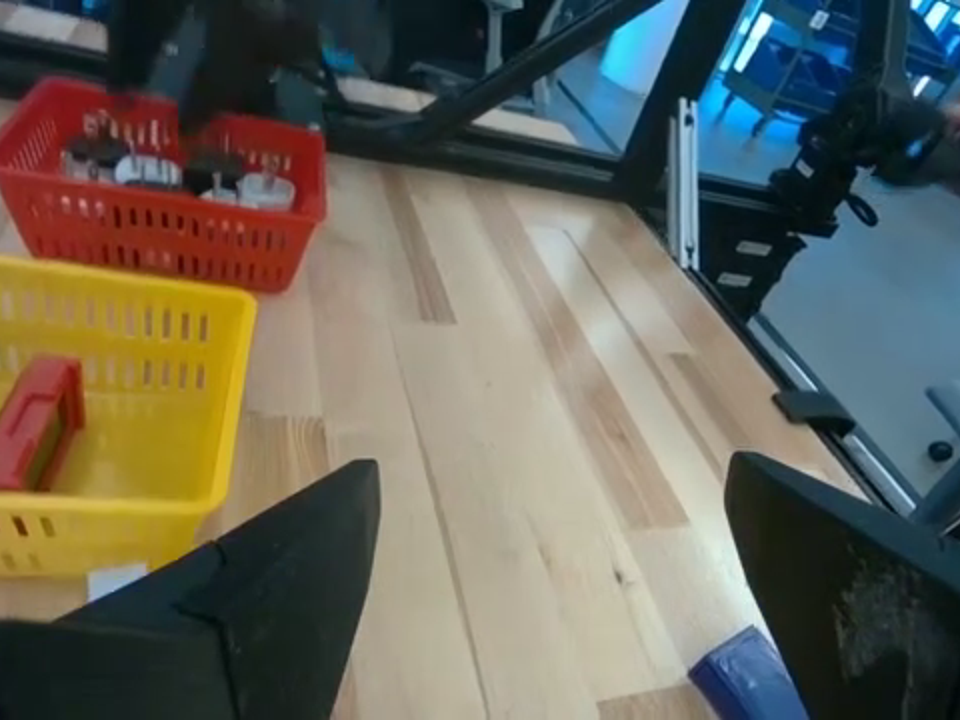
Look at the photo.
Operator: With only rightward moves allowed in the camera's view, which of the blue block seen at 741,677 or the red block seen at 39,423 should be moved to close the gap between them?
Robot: The red block.
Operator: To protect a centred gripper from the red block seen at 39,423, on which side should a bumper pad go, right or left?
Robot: Left.
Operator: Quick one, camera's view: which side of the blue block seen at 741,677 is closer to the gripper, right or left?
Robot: Left.
